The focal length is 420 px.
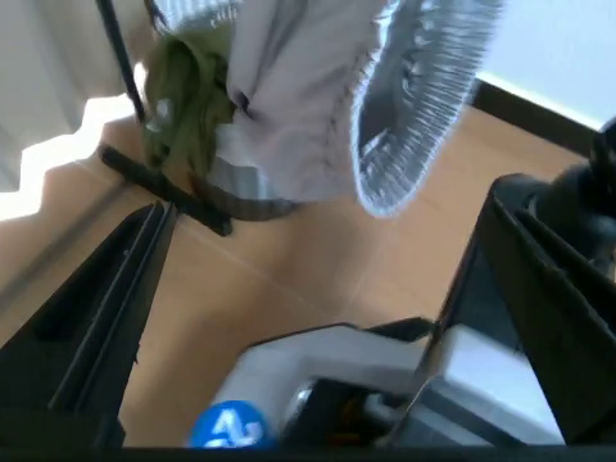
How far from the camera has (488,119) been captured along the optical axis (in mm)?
1292

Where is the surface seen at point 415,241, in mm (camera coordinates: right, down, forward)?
(259, 25, 1041)

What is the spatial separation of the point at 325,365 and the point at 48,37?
837 millimetres

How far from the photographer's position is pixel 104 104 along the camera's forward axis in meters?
1.042

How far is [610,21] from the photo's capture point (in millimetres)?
1030

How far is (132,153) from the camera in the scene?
1035 millimetres

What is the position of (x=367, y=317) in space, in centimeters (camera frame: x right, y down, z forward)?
(12.7, 18.8, 92.5)

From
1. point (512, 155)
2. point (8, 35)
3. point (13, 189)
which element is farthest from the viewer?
point (512, 155)

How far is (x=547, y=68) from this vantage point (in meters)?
1.175

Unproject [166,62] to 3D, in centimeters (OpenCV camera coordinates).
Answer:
(-19.0, -22.5, 55.0)

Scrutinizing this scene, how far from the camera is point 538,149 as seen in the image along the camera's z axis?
4.189 ft

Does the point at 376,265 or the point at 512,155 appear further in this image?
the point at 512,155

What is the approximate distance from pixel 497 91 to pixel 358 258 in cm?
69.6

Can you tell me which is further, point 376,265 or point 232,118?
point 376,265

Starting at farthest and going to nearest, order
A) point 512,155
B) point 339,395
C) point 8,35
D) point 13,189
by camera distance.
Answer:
1. point 512,155
2. point 13,189
3. point 8,35
4. point 339,395

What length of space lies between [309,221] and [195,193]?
0.923 feet

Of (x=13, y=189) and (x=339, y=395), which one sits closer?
(x=339, y=395)

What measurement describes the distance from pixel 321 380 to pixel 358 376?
0.172 feet

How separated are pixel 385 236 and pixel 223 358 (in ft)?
1.560

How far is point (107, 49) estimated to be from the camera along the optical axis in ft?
3.192

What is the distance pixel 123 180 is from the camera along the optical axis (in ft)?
3.286

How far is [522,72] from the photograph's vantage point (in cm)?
121.1

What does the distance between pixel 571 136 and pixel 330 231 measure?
0.786 meters
